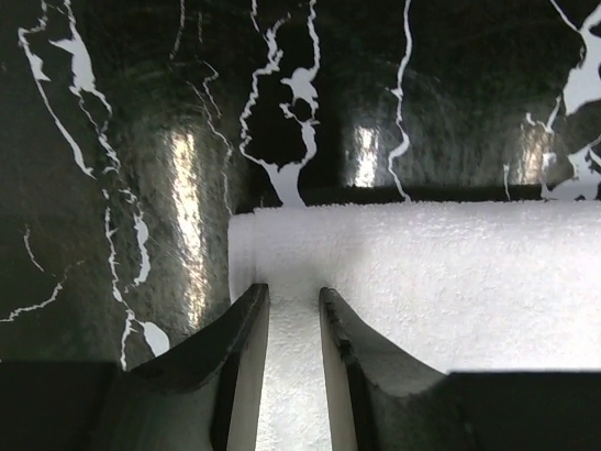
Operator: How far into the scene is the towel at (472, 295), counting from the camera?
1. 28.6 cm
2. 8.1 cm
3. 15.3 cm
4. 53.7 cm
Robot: 3.
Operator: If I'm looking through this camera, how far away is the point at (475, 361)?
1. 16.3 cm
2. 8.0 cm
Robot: 1.
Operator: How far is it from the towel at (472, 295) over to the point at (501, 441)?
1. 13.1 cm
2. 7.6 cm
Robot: 1.
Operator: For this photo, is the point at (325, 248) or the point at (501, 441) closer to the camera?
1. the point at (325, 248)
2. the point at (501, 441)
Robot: 2.
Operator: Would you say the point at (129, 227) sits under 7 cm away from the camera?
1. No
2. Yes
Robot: 1.
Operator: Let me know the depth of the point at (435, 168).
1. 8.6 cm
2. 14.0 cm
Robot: 2.
